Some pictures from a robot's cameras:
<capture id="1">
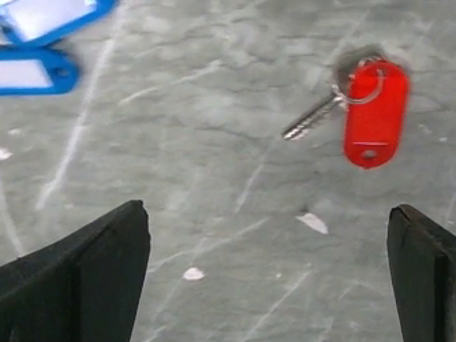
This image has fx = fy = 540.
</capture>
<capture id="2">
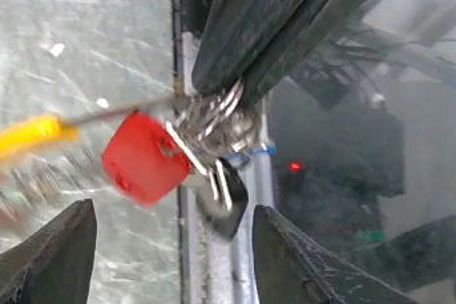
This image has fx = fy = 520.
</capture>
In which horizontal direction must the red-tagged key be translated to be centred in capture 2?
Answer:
right
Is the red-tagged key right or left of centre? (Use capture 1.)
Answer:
right
